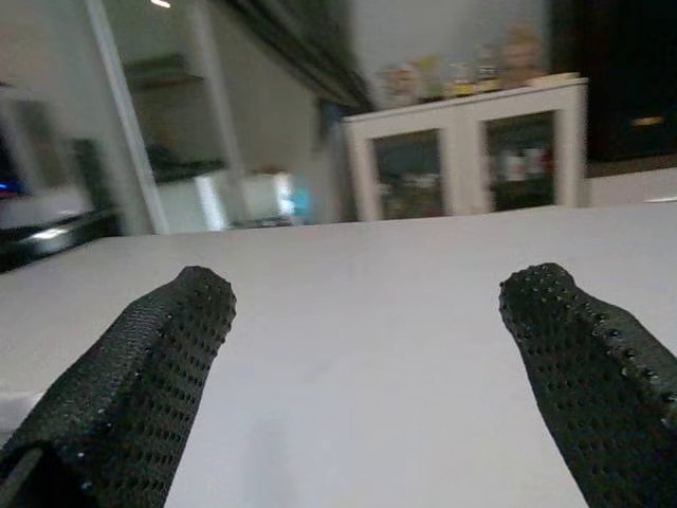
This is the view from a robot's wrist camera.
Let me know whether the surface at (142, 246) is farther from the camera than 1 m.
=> no
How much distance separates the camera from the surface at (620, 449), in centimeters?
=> about 6.6 cm
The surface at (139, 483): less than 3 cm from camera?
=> no
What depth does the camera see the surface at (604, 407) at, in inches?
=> about 2.7 in
